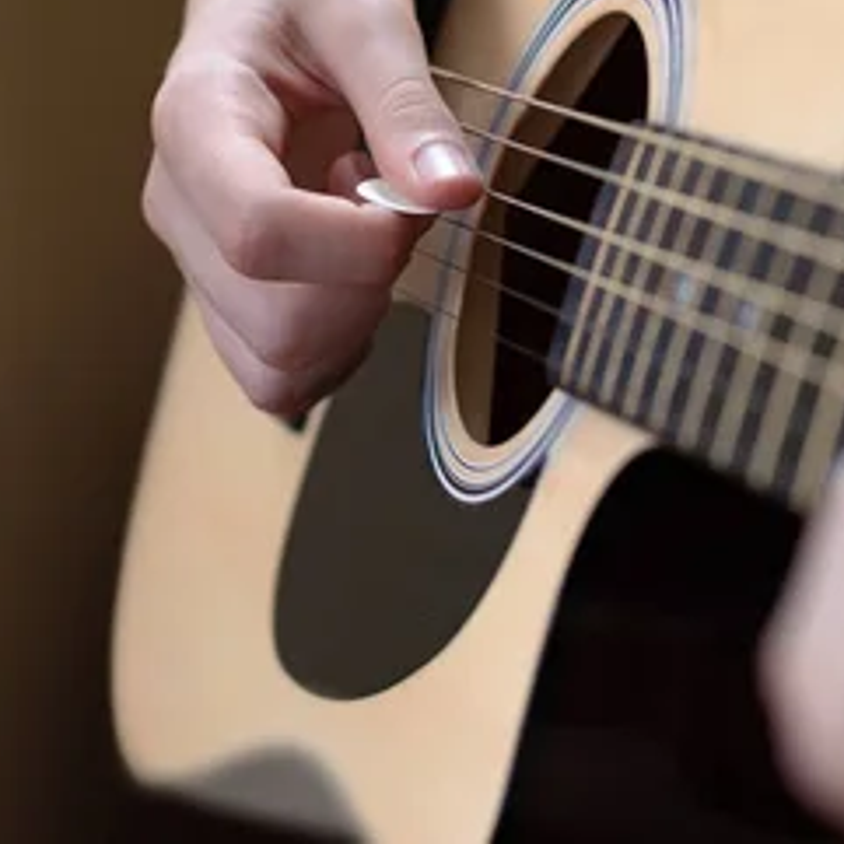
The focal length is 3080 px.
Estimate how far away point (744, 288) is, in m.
0.598
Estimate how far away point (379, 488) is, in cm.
78.4
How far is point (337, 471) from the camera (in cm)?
80.9
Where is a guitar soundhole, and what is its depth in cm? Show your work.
Pixel: (541, 239)
Edge pixels: (474, 436), (611, 15)
Apparent size = √((611 - 474)² + (436 - 15)²) = 443 px
Real size ≈ 10.6 cm
Depth = focal length · real size / apparent size = 3080 · 10.6 / 443 = 73.7 cm
